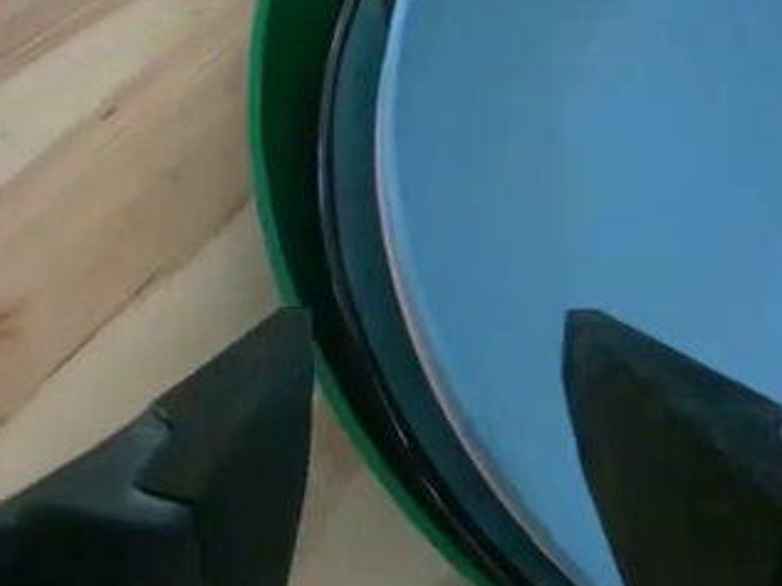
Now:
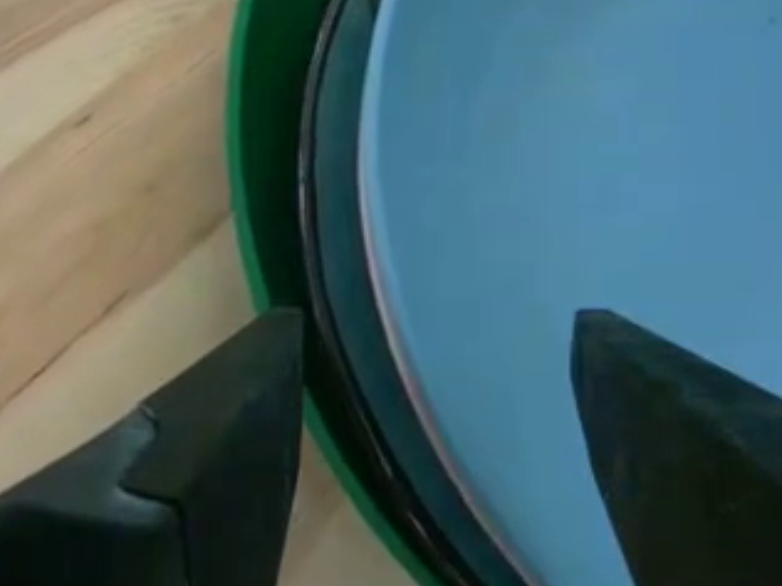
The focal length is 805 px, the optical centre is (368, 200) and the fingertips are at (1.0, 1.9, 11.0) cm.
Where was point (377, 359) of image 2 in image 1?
[395, 341]
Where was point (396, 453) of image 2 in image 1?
[413, 426]
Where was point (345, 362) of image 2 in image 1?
[364, 340]
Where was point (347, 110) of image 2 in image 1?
[364, 103]
